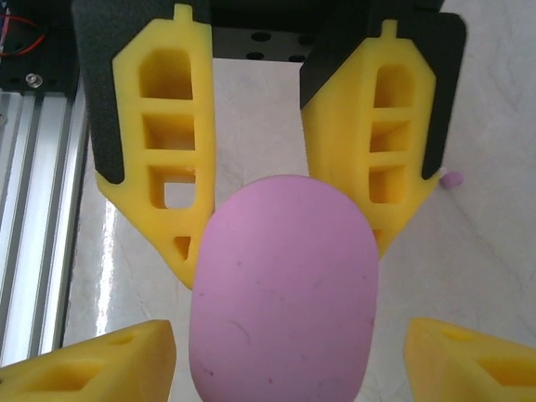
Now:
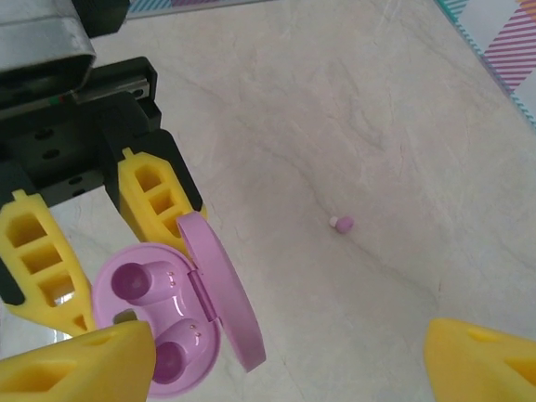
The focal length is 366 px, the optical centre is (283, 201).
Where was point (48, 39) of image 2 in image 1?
out of view
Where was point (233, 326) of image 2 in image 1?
moved
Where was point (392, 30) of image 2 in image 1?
out of view
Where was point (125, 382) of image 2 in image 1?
on the gripper
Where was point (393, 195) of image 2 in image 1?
[513, 165]
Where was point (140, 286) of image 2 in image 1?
moved
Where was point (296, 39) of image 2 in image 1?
out of view
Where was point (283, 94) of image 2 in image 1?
hidden
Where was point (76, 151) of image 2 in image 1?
out of view
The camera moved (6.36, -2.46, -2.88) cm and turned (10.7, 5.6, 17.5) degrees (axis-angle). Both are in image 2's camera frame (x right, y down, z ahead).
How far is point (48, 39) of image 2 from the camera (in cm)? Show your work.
Same point in image 1: out of view, so can't triangulate
Depth ≈ 8.6 cm
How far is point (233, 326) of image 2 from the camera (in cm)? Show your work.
Same point in image 1: it moved, so can't triangulate
Depth ≈ 11.4 cm
